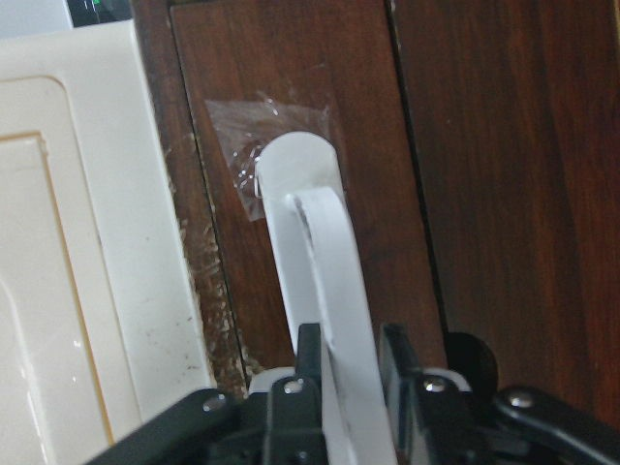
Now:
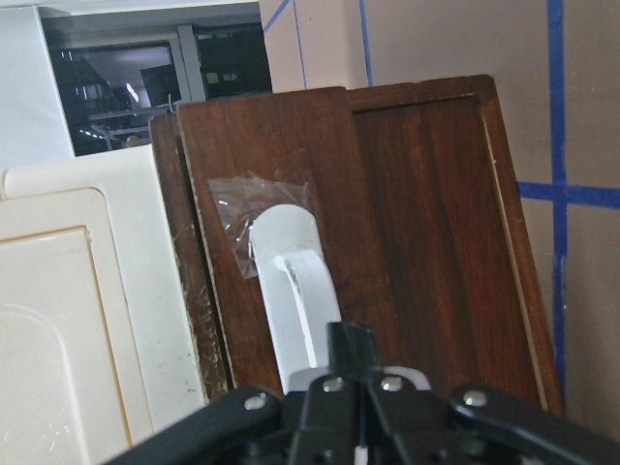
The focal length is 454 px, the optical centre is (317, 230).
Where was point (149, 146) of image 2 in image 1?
[129, 23]
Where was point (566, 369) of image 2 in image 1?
out of view
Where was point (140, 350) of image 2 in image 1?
[122, 311]
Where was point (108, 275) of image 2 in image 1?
[74, 205]
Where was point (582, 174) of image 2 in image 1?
out of view
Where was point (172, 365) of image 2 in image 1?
[166, 333]
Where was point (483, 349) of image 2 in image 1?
[595, 322]
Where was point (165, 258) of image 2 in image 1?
[154, 182]
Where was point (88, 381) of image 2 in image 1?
[49, 351]
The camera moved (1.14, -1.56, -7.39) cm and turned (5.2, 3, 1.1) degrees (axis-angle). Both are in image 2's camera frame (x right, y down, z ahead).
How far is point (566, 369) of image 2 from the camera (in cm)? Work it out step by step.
Match in image 1: out of view, so can't triangulate
Depth by eye ≈ 27.1 cm
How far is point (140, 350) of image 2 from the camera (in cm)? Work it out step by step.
Match in image 1: (122, 311)
Lens distortion: small
Corrected for the turn = (122, 311) rotated by (-5.2, -3, -1.1) degrees = (91, 361)
Disparity in x = 91 − 140 = -49 px
Pixels from centre = 91 − 317 = -226 px
Depth = (focal length × move right − pixels from centre × move ahead) ÷ disparity = (454 × 1.14 − (-226) × (-7.39)) ÷ (-49) = (517.56 − 1670.14) ÷ (-49) = -1152.58 ÷ (-49) = 23.5 cm
